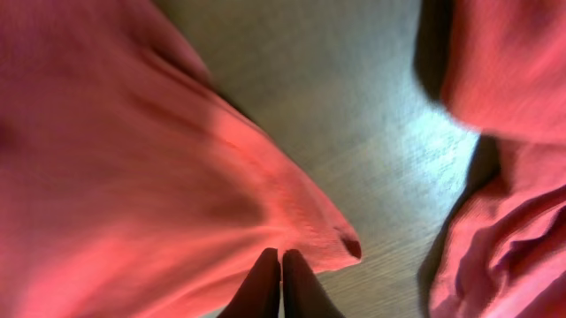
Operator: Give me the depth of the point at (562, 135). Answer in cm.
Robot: 8.5 cm
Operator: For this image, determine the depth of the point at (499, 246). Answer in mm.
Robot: 114 mm
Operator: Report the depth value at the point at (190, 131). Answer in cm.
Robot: 9.2 cm
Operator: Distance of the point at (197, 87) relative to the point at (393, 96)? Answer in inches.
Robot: 2.4 in
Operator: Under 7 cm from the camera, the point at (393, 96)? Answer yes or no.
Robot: No
